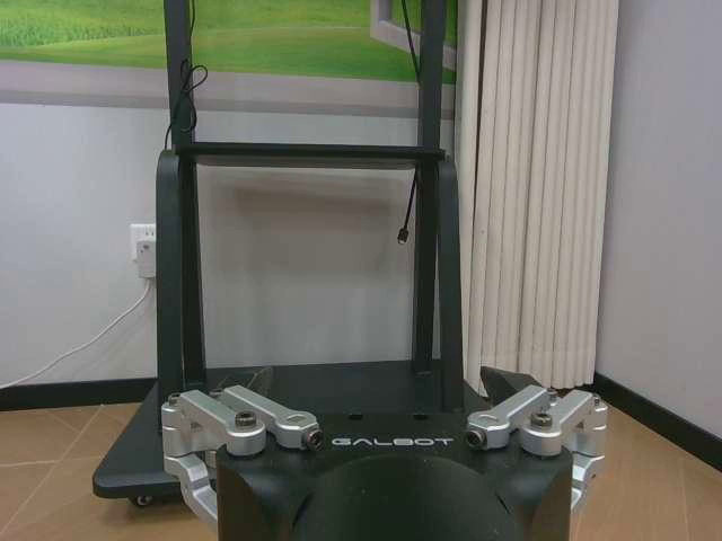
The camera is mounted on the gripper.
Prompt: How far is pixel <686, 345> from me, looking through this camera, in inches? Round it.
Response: around 35 inches

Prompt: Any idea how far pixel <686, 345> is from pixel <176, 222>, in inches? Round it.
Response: around 40 inches

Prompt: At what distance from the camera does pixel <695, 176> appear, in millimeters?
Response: around 847 millimeters

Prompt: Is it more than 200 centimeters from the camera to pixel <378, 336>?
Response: no

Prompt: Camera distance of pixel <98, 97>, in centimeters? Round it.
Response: around 93 centimeters

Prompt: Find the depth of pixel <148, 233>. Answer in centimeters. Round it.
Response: around 99 centimeters

